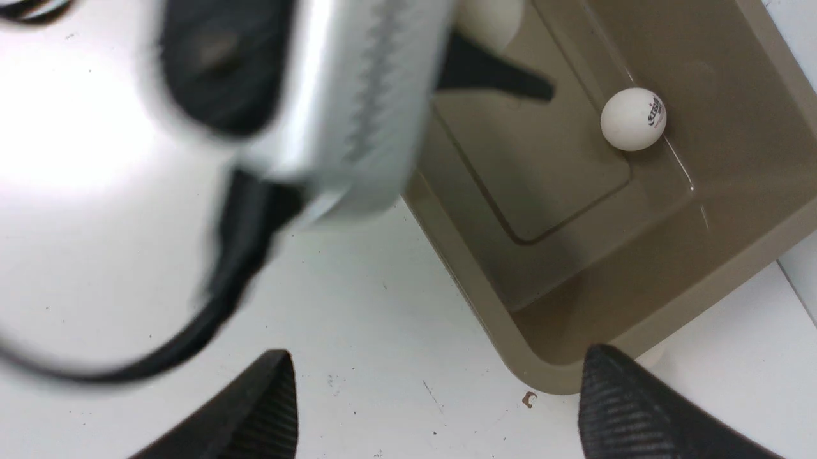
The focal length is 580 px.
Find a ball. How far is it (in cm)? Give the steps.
Position in the image: (634, 113)
Opposite edges: (633, 88), (633, 150)
Span in the image = 150 − 88 = 62 px
True span ≈ 3.8 cm
Depth = focal length × true span ÷ span in the image = 580 × 3.8 ÷ 62 = 35.5 cm
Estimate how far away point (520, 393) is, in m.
0.368
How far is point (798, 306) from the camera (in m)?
0.410
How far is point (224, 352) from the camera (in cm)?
34.1
